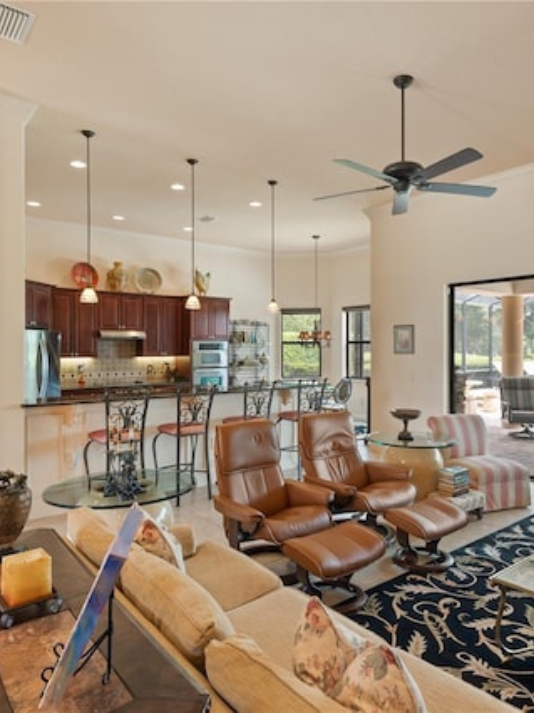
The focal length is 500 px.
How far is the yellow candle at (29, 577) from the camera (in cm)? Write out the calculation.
Opposite edges: (25, 550), (25, 604)
Physical span ≈ 16.4 cm
Apparent span = 604 − 550 = 54 px
Depth = focal length × physical span / apparent span = 500 × 16.4 / 54 = 151.9 cm
